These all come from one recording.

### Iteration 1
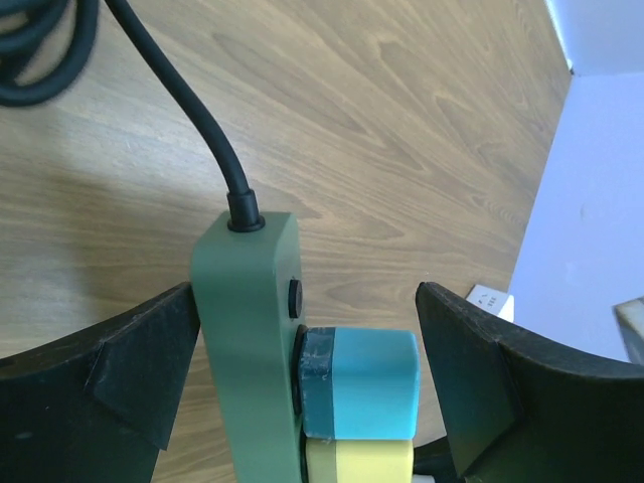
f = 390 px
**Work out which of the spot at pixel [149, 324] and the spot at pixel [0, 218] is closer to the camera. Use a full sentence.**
Between the spot at pixel [149, 324] and the spot at pixel [0, 218], the one that comes first in depth is the spot at pixel [149, 324].


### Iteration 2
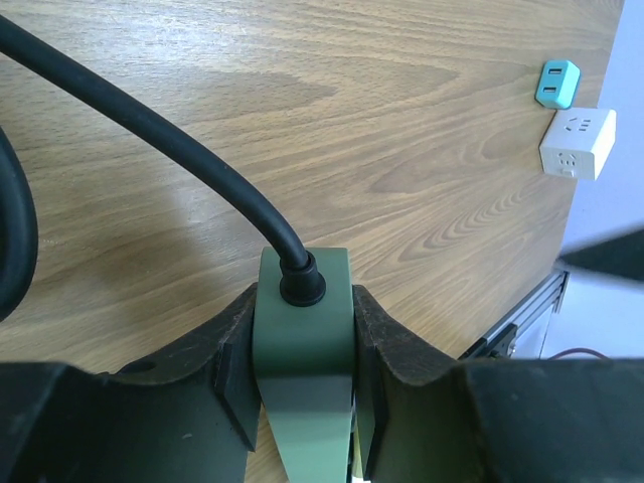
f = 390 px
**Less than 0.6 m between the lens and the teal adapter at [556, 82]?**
yes


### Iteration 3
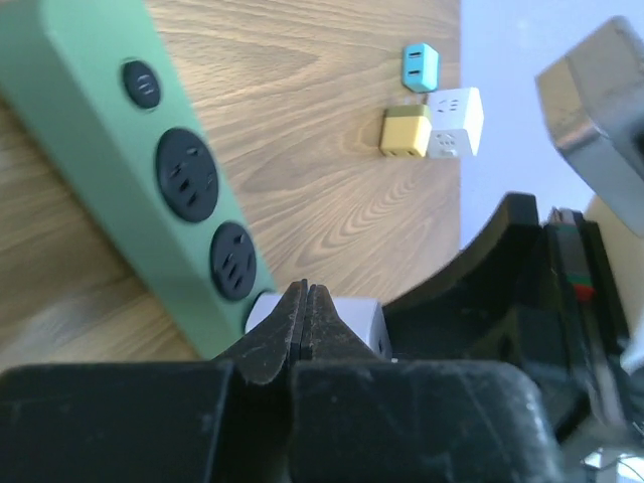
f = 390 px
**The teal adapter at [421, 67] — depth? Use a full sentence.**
Relative to the camera, the teal adapter at [421, 67] sits at a depth of 0.405 m.

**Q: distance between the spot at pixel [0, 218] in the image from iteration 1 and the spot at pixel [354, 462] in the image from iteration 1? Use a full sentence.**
In the real scene, the spot at pixel [0, 218] in the image from iteration 1 and the spot at pixel [354, 462] in the image from iteration 1 are separated by 0.186 m, point to point.

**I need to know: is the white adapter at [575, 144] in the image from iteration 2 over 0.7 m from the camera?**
no

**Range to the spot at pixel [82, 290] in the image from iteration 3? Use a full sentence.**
By my estimate, the spot at pixel [82, 290] in the image from iteration 3 is 0.157 m from the camera.

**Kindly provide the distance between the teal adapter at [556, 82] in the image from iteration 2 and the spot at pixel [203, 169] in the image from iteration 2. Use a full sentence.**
Taking depth into account, the teal adapter at [556, 82] in the image from iteration 2 and the spot at pixel [203, 169] in the image from iteration 2 are 0.430 m apart.

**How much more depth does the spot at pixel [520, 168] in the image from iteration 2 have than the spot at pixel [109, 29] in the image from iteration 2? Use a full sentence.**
Taking the spot at pixel [109, 29] in the image from iteration 2 as the reference, the spot at pixel [520, 168] in the image from iteration 2 is farther away by 0.305 m.

